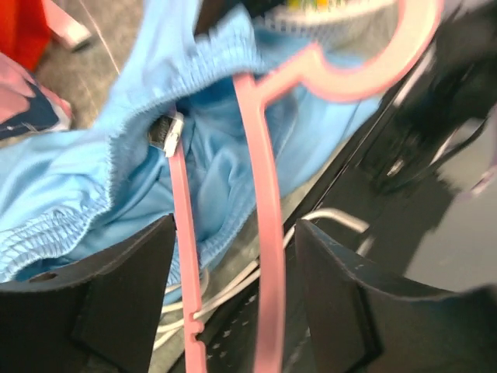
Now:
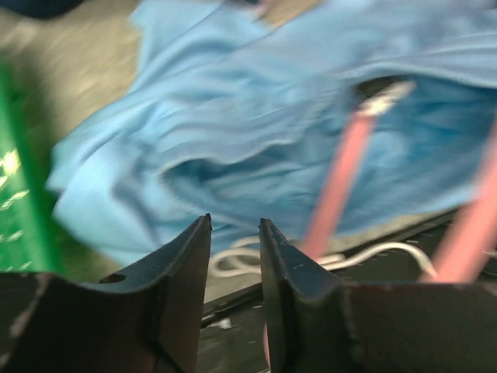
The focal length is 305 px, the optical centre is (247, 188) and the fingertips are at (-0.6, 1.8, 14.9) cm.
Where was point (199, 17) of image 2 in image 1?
[15, 158]
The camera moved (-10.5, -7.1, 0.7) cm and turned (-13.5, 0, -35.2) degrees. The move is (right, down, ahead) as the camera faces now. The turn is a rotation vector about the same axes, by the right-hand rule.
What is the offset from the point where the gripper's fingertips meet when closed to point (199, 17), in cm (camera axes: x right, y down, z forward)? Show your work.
In image 1: (15, 158)
Lens distortion: small
Corrected for the turn = (15, 158) rotated by (13.5, 0, 35.2) degrees = (79, -60)
Shift in x = 79 - 199 = -120 px
Pixels from centre = 79 - 247 = -168 px
Depth = (focal length · move right - pixels from centre · move ahead) / shift = (305 · (-10.5) - (-168) · 0.7) / (-120) = (-3202.5 - (-117.6)) / (-120) = -3084.9 / (-120) = 25.7 cm
Right of the camera ≈ -4.0 cm
Down from the camera ≈ -14.6 cm
Offset = (right, down, depth) - fingertips = (-4.0, -14.6, 25.7) - (-0.6, 1.8, 14.9) = (-3.4, -16.4, 10.8) cm
Between the fingers? no
